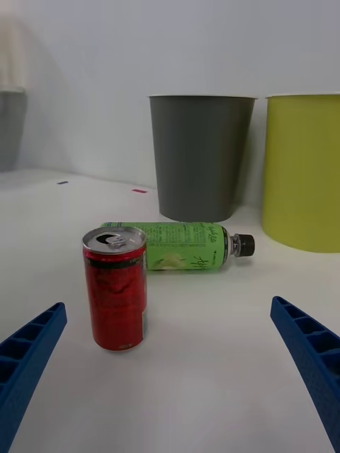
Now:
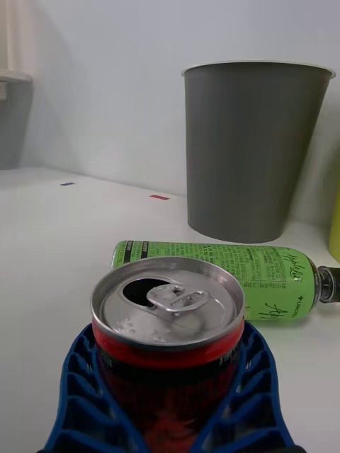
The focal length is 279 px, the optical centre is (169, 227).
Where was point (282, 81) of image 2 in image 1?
[214, 107]
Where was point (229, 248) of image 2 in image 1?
[173, 224]
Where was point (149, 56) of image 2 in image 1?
[124, 74]
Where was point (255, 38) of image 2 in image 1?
[205, 63]
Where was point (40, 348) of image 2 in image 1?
[57, 289]
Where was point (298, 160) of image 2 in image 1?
[235, 160]
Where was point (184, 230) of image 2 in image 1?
[156, 216]
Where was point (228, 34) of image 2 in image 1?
[185, 59]
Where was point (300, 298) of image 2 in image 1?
[215, 252]
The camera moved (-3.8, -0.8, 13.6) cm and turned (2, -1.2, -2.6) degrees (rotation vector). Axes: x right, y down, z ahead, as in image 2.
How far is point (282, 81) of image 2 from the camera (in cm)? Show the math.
Same point in image 1: (214, 107)
Lens distortion: small
With the camera's turn undone = (214, 107) rotated by (-2, 1.2, 2.6) degrees = (224, 120)
Disparity in x = 224 - 282 = -58 px
Pixels from centre = 224 - 169 = 55 px
Depth = (focal length · move right - pixels from centre · move ahead) / disparity = (279 · (-3.8) - 55 · 13.6) / (-58) = (-1060.2 - 748) / (-58) = -1808.2 / (-58) = 31.2 cm
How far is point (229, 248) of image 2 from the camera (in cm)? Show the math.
Same point in image 1: (173, 224)
Lens distortion: small
With the camera's turn undone = (173, 224) rotated by (-2, 1.2, 2.6) degrees = (179, 234)
Disparity in x = 179 - 229 = -50 px
Pixels from centre = 179 - 169 = 10 px
Depth = (focal length · move right - pixels from centre · move ahead) / disparity = (279 · (-3.8) - 10 · 13.6) / (-50) = (-1060.2 - 136) / (-50) = -1196.2 / (-50) = 23.9 cm
